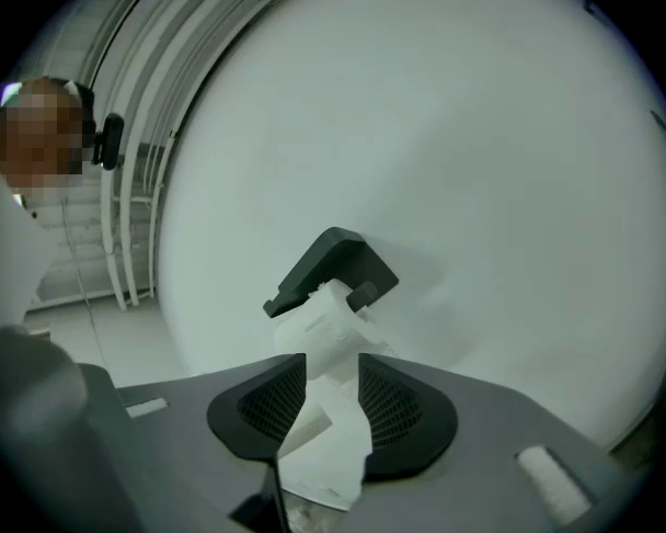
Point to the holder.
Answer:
[334, 265]

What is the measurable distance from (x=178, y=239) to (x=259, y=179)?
0.753 metres

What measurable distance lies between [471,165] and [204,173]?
2.575 feet

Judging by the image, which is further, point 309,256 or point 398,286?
point 398,286

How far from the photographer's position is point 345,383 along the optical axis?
0.162 meters

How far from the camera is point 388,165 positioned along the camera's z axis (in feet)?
0.689

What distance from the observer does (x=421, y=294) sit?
0.213 metres

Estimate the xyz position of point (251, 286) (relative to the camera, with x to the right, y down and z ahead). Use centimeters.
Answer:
(-20.5, 5.1, 38.9)

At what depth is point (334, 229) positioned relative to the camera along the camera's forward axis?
0.557 ft

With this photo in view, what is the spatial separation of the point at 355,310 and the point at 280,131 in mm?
389

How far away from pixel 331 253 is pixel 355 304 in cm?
6.3

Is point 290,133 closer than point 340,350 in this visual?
No

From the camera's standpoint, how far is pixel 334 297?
0.161m

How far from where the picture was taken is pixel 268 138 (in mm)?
314

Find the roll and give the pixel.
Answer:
(334, 315)

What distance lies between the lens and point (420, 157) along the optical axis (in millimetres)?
189

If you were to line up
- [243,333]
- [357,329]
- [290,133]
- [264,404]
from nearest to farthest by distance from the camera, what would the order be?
1. [264,404]
2. [357,329]
3. [290,133]
4. [243,333]

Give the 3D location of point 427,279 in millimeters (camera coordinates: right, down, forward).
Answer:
(128, 17, 207)

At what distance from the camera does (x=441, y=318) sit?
0.201 meters
